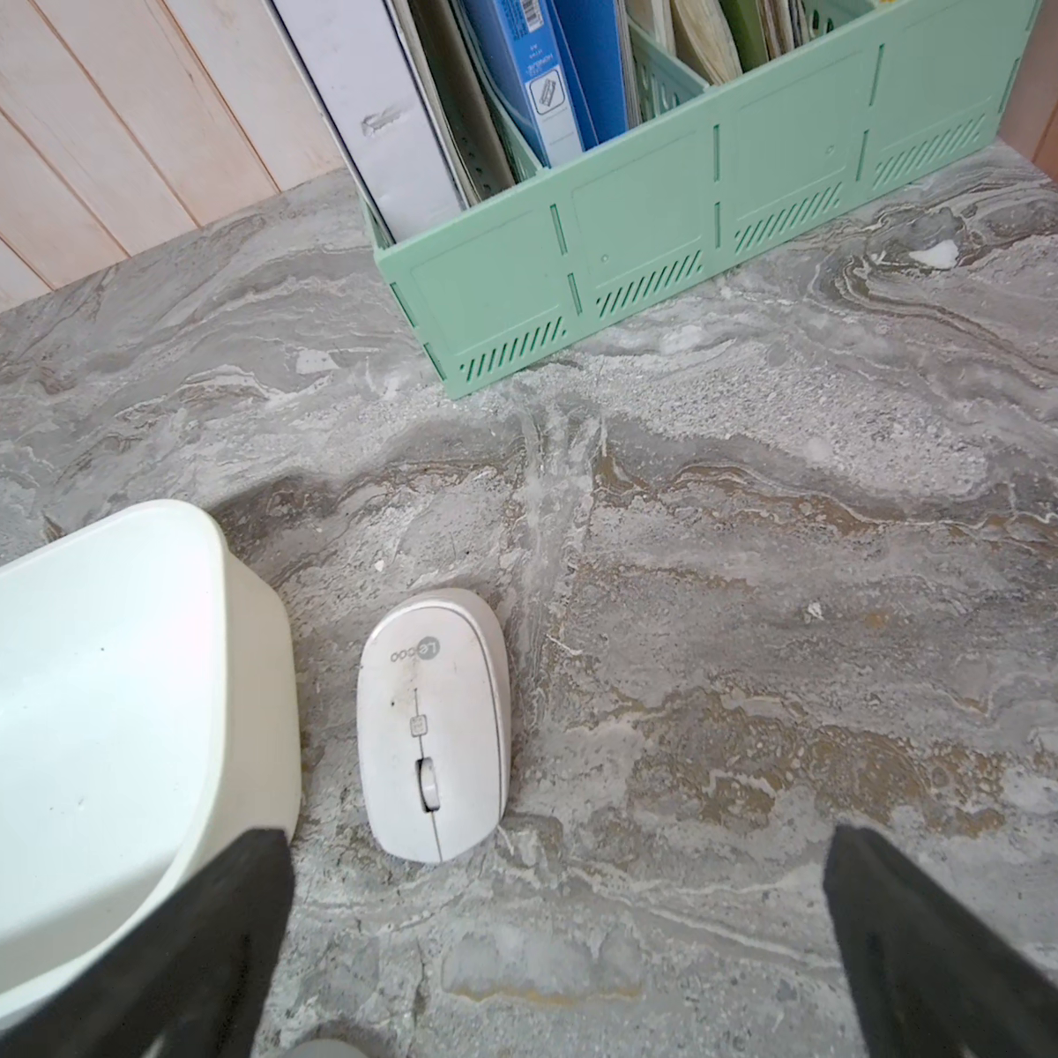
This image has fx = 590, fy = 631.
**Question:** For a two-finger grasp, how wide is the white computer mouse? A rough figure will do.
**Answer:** around 0.06 meters

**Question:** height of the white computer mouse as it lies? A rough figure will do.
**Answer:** around 0.03 meters

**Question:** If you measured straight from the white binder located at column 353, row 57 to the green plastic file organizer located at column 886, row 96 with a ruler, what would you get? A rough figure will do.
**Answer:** around 0.25 meters

